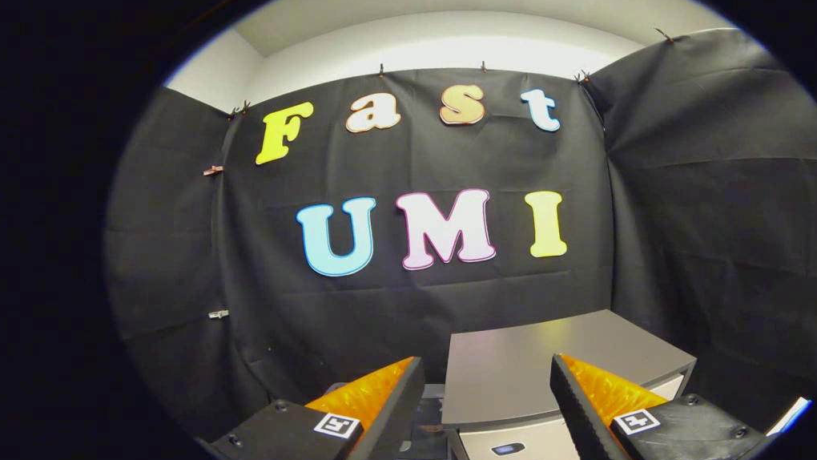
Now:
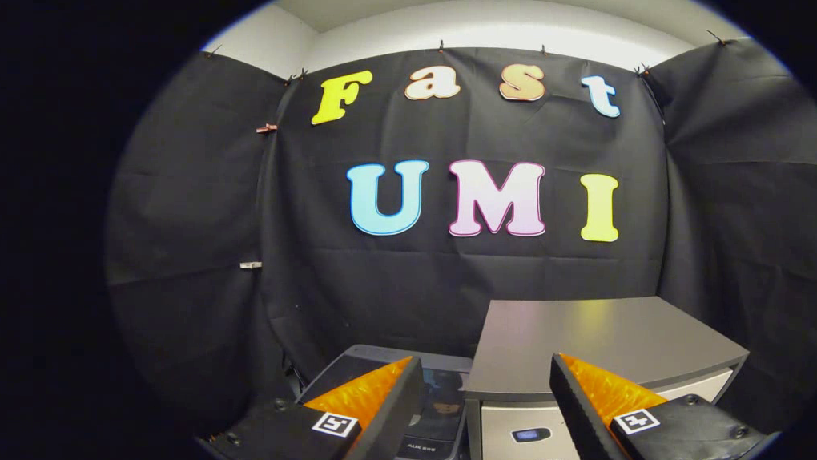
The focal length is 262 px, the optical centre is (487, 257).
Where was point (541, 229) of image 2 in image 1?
[491, 253]
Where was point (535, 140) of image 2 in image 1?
[478, 164]
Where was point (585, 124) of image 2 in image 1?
[525, 142]
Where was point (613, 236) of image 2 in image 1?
[562, 249]
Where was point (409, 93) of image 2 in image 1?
[350, 125]
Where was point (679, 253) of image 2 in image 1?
[630, 258]
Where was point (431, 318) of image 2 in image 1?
[400, 349]
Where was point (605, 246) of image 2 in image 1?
[555, 260]
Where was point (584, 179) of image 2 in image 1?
[528, 198]
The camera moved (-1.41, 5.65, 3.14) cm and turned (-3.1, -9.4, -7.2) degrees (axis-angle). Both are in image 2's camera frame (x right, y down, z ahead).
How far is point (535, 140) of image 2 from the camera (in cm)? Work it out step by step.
Same point in image 1: (478, 164)
Lens distortion: too large to triangulate
Depth ≈ 90.9 cm
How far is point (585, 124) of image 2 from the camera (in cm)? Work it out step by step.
Same point in image 1: (525, 142)
Lens distortion: too large to triangulate
Depth ≈ 90.9 cm
